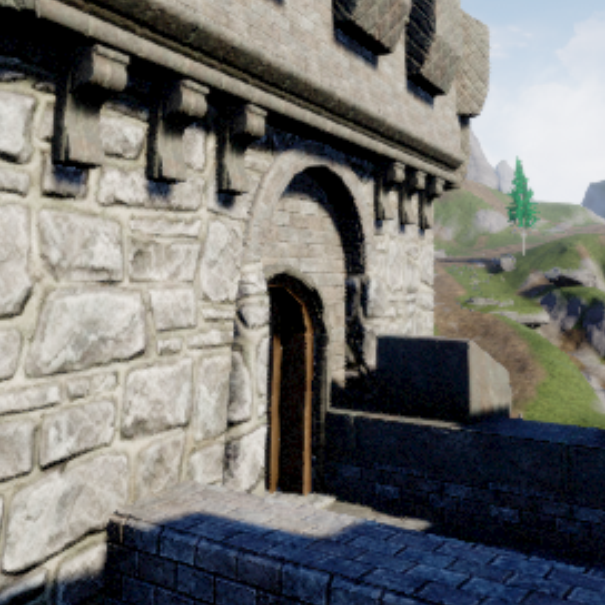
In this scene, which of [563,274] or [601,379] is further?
[563,274]

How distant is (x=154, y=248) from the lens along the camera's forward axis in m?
6.27

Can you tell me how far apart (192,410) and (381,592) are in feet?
9.32

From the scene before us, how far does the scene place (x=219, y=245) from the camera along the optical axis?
23.3 feet

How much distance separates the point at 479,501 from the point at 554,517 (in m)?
0.87

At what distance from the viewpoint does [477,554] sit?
4.97 m

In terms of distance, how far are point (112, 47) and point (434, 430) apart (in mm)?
5737

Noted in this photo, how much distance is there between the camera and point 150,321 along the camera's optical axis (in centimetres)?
629

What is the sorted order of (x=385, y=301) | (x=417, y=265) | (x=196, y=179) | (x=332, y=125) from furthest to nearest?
(x=417, y=265) > (x=385, y=301) > (x=332, y=125) > (x=196, y=179)

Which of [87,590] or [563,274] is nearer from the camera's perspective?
[87,590]

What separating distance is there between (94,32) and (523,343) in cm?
4853

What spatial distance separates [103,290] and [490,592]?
3438mm

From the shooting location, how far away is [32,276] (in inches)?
204

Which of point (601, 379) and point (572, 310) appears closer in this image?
point (601, 379)

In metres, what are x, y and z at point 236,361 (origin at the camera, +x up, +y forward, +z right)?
(-0.51, 7.36, -0.61)

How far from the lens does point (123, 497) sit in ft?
20.2

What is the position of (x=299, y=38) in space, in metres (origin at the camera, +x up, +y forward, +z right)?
(2.83, 7.30, -0.04)

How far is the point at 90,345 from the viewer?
5717 mm

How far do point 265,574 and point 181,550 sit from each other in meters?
0.78

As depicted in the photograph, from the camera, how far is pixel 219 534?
5.50 metres

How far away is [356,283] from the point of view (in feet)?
33.5

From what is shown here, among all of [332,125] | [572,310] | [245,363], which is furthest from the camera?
[572,310]

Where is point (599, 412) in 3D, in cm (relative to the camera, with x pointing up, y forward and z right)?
(-631, 4283, 1776)
